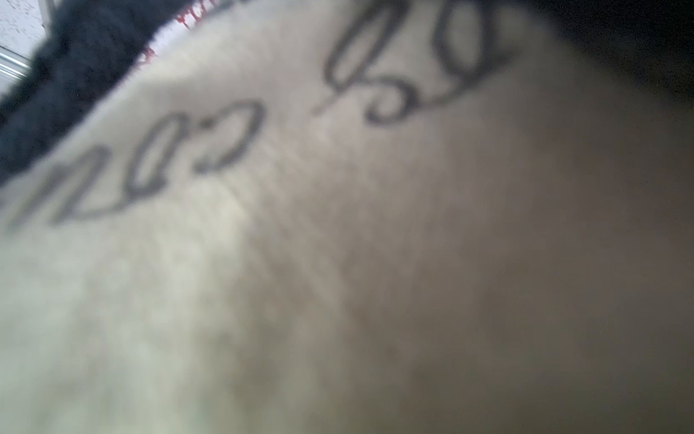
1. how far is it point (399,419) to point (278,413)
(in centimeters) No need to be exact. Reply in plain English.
I'd say 2 centimetres.
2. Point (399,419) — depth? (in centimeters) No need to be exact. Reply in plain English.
That's 4 centimetres.
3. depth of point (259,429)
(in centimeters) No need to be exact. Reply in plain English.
About 5 centimetres.
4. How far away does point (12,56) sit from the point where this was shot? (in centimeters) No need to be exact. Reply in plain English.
The depth is 49 centimetres.
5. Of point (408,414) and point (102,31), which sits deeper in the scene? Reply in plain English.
Point (102,31) is the farther one.
